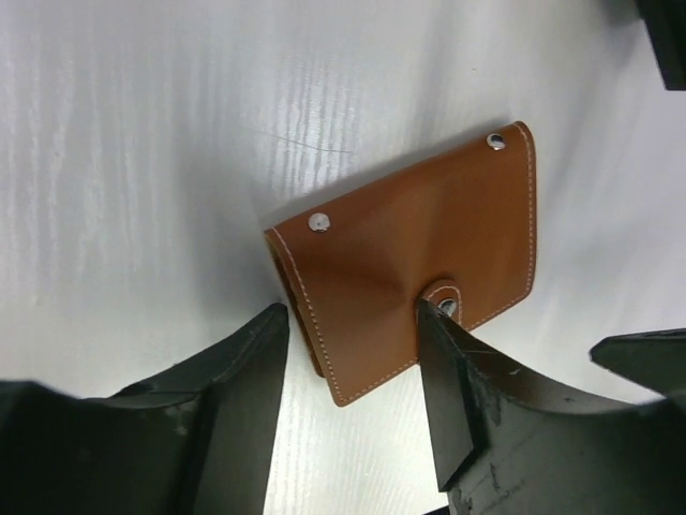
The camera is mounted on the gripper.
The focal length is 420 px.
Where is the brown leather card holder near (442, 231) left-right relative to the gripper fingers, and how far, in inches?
1.3 to the right
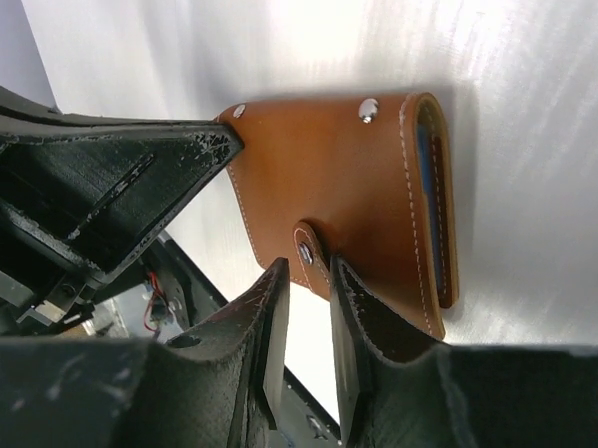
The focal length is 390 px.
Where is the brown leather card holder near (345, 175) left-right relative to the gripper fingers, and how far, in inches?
0.5 to the right
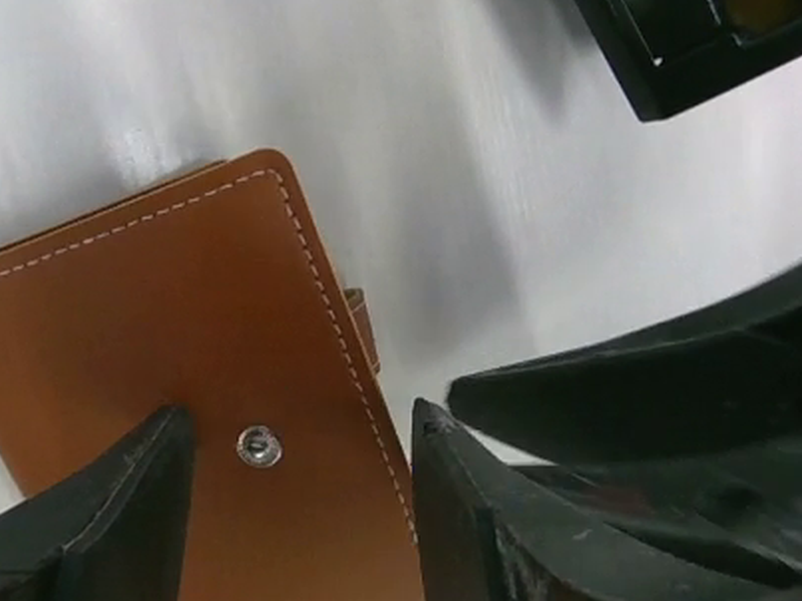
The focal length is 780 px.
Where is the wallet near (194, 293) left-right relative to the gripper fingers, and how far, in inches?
0.8 to the left
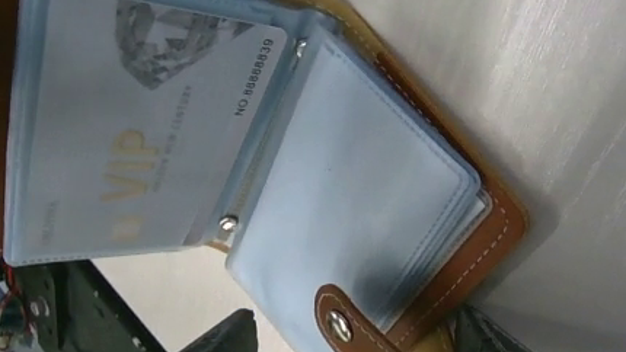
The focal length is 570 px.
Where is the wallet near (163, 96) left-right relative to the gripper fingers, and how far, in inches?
1.8 to the left
